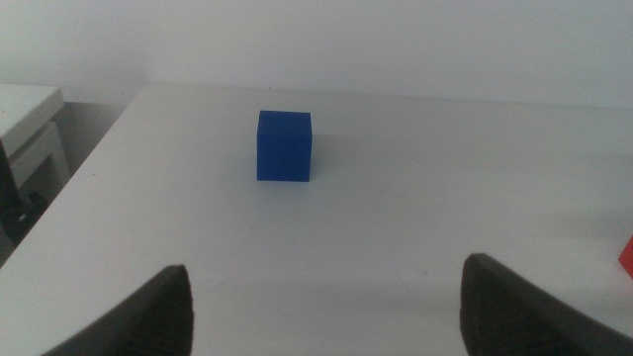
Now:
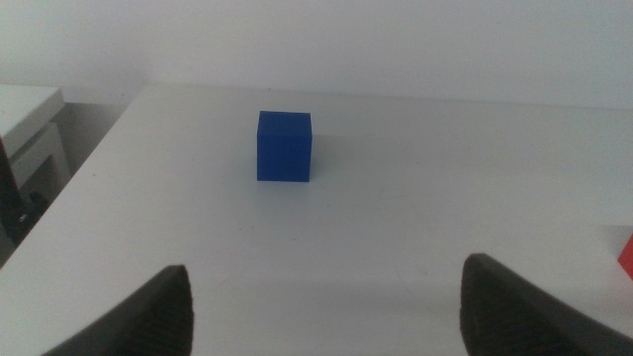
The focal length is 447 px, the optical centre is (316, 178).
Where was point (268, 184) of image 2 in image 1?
[268, 184]
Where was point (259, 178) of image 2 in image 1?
[259, 178]
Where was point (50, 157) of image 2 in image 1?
[50, 157]
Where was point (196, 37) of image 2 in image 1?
[195, 36]
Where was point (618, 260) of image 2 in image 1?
[619, 260]
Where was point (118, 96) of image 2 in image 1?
[117, 95]
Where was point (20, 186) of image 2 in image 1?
[19, 186]
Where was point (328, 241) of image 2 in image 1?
[328, 241]
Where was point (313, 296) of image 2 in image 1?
[313, 296]
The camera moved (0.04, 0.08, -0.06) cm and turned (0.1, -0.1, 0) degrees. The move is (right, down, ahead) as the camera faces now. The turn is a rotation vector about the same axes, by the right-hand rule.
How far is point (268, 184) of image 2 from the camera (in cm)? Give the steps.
In image 1: (268, 184)
Lens distortion: small
Without the rotation = (268, 184) rotated by (-0.1, 0.1, 0) degrees = (269, 185)
Parallax in x = 269 - 268 = 1 px, too small to triangulate
Estimated depth: about 43.3 cm
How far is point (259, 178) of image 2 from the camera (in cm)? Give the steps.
In image 1: (259, 178)
Lens distortion: small
Without the rotation = (259, 178) rotated by (-0.1, 0.1, 0) degrees = (260, 179)
Parallax in x = 260 - 259 = 1 px, too small to triangulate
Estimated depth: about 43.7 cm
